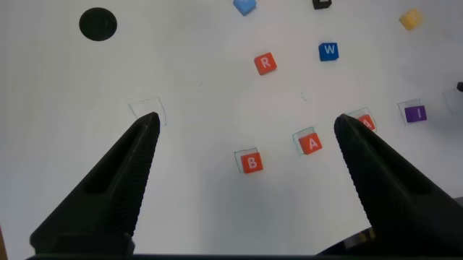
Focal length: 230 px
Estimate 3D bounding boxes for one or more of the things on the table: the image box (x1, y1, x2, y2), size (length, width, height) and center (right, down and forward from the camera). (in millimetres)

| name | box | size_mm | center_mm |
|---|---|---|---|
| blue letter cube | [318, 43, 339, 61] | [34, 29, 16] | [179, -143, 437] |
| purple letter cube | [404, 105, 427, 123] | [32, 29, 15] | [356, -31, 456] |

